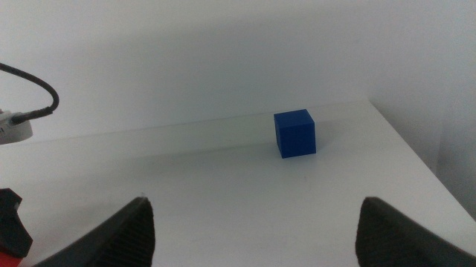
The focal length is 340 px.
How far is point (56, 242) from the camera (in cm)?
39.1
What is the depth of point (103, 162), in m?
0.56
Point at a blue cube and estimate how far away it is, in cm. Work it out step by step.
Position in the image: (293, 122)
Opposite edges: (292, 111), (299, 155)
Span in the image = sqrt((299 - 292)**2 + (155 - 111)**2) = 45 px
True span ~ 6.6 cm
Distance = focal length * true span / span in the image = 340 * 6.6 / 45 = 49.9 cm
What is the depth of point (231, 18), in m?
0.58
